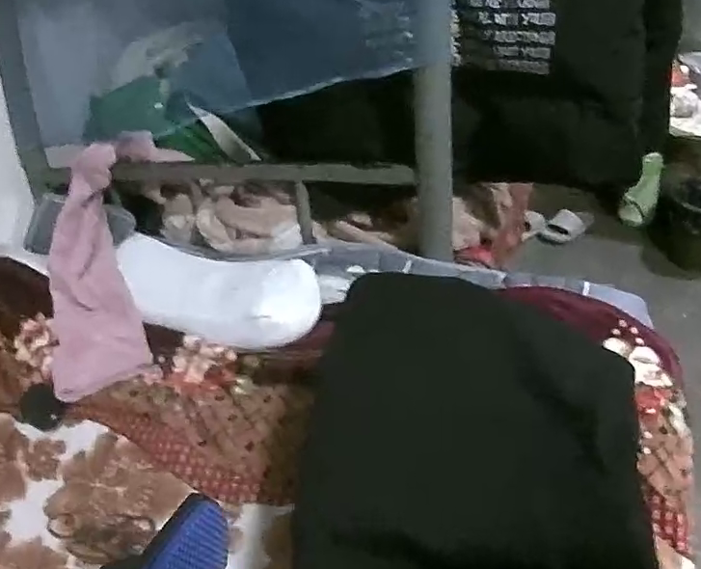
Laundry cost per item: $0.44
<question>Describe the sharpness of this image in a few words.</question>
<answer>Soft and somewhat blurry</answer>
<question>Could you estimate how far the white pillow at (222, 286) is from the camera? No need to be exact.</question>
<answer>Its depth is about 0.90 metres.</answer>
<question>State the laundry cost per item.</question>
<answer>The laundry cost per item is $0.44.</answer>
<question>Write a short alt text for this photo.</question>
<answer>Folded black fabric lying on a cluttered bed with floral bedding.</answer>
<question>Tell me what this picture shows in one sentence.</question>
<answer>A bed with patterned floral covers holds a folded black cloth item, a white padded object and a pink cloth, with a metal bed frame and more bedding behind it.</answer>
